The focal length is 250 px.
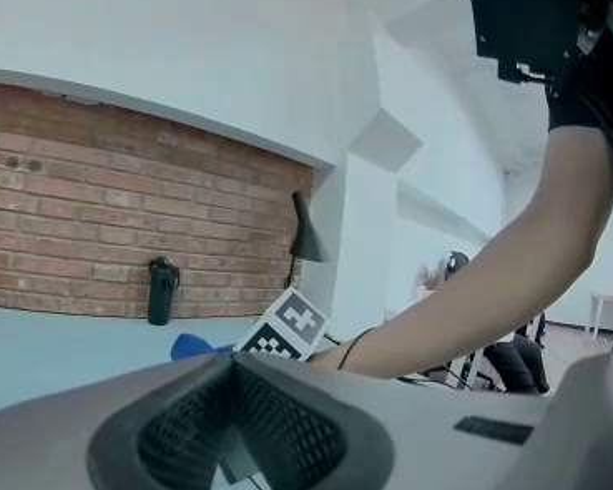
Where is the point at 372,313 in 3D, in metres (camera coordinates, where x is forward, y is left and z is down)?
(1.221, -0.321, 0.321)

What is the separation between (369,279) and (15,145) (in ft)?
4.665

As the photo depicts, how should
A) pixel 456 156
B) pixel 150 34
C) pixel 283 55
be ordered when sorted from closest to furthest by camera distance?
pixel 150 34, pixel 283 55, pixel 456 156

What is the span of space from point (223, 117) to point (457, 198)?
2172 mm

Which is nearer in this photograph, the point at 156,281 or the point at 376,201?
the point at 156,281

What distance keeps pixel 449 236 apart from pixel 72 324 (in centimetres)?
289.7

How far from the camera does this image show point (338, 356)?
284mm

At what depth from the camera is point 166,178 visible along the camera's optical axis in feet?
2.301

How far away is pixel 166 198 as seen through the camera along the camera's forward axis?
708 mm

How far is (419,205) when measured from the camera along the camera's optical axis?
1.839m

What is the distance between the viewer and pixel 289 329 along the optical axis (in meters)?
0.254

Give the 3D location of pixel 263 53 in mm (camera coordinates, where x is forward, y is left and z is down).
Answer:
(755, 117, -687)

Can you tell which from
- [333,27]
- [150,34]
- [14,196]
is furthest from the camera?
[333,27]

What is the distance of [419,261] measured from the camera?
2.013m

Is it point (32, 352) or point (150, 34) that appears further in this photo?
point (150, 34)

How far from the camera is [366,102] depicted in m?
0.982

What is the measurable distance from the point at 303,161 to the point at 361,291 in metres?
0.618

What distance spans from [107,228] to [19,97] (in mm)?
505

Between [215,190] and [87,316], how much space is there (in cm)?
60.4

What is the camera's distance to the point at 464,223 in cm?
244.8

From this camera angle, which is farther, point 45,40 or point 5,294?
point 5,294

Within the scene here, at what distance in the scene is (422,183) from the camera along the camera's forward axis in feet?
5.225

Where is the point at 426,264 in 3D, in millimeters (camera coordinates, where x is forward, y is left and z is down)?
(2109, -991, 169)
